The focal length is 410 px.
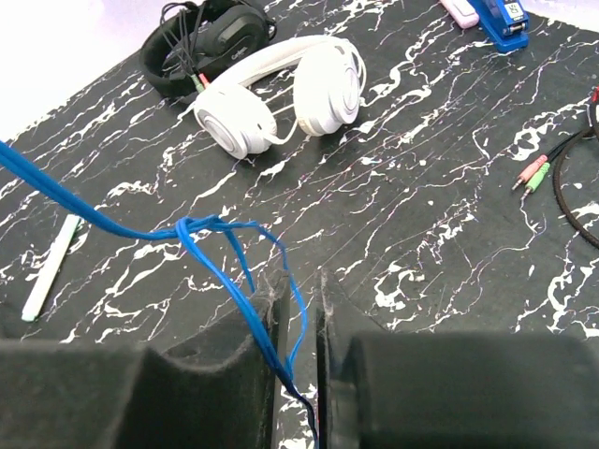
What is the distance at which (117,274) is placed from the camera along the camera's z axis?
0.422 metres

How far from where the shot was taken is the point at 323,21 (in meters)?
0.571

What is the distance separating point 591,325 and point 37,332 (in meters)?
0.488

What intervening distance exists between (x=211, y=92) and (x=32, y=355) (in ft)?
1.377

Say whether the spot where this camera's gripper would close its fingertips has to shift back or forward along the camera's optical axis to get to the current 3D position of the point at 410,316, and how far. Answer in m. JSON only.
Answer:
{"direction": "forward", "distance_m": 0.169}

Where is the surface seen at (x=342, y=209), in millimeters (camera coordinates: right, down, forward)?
(42, -15, 392)

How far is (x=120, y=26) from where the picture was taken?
65.0cm

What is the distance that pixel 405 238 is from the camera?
0.356 m

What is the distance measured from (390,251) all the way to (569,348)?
12.91 inches

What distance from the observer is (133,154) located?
51.9 cm

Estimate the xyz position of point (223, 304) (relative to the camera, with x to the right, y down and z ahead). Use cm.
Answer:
(-6.8, 7.3, 37.1)

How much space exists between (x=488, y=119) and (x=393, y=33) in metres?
0.194

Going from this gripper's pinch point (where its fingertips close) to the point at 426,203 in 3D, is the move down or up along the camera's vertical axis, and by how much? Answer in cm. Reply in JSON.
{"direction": "up", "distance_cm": 3.9}

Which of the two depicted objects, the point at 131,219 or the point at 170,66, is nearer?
the point at 131,219

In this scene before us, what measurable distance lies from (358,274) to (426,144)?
157 millimetres

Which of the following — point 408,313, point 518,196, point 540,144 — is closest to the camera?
point 408,313

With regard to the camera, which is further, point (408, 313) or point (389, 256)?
point (389, 256)

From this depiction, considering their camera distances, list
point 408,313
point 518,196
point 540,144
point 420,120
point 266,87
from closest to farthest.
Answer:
point 408,313
point 518,196
point 540,144
point 420,120
point 266,87

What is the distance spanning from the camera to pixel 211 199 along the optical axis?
0.444 meters

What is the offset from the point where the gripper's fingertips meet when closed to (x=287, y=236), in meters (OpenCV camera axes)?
(-0.011, -0.008, 0.242)

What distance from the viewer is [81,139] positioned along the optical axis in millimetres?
567

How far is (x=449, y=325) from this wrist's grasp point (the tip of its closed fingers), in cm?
20.4

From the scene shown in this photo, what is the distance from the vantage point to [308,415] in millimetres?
299

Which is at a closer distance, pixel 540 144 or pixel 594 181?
pixel 594 181

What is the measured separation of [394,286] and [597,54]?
33.9 centimetres

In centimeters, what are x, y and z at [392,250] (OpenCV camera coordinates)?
(8.3, 2.3, 35.4)

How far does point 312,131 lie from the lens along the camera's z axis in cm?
41.6
